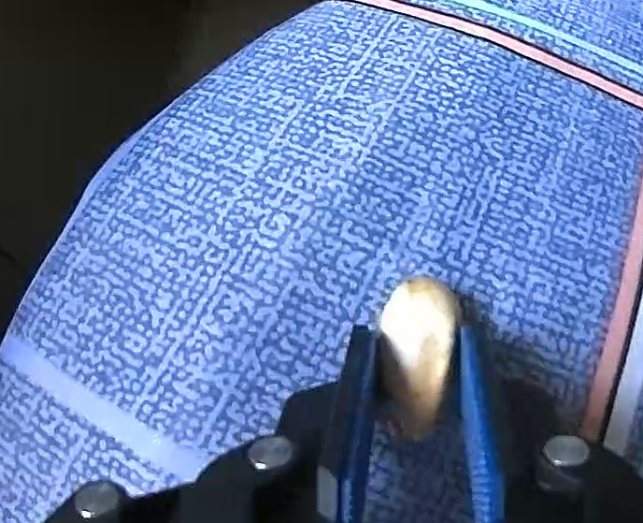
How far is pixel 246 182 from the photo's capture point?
158mm

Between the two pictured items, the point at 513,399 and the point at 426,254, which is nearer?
the point at 513,399

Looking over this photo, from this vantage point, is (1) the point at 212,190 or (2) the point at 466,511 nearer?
(2) the point at 466,511

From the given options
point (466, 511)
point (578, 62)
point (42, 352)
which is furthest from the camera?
point (578, 62)

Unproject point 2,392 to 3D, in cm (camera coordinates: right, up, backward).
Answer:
(-8.6, -3.6, -13.4)

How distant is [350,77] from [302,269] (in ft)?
0.219

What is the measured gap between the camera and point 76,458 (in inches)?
4.96

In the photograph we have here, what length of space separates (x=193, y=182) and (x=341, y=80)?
5.6cm

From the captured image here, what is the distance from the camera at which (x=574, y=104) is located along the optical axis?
167 millimetres

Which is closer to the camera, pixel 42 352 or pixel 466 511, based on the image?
pixel 466 511

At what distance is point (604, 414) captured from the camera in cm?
12.5

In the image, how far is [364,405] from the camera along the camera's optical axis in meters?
0.100

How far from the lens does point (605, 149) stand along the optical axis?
0.520 feet

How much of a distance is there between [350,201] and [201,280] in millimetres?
45

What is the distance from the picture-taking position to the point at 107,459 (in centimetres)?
12.6

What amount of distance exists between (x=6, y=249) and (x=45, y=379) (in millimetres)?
328

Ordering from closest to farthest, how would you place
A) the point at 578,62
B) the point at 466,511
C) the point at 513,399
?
1. the point at 513,399
2. the point at 466,511
3. the point at 578,62

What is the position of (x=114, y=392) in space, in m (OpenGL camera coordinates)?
(-0.052, -0.033, -0.133)

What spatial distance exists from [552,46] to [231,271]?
0.429 ft

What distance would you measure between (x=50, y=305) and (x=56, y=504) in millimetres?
52

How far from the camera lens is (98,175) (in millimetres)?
165

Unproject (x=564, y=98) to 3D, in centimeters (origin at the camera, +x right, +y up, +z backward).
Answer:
(7.7, 5.2, -16.8)

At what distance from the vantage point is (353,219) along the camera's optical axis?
152 millimetres
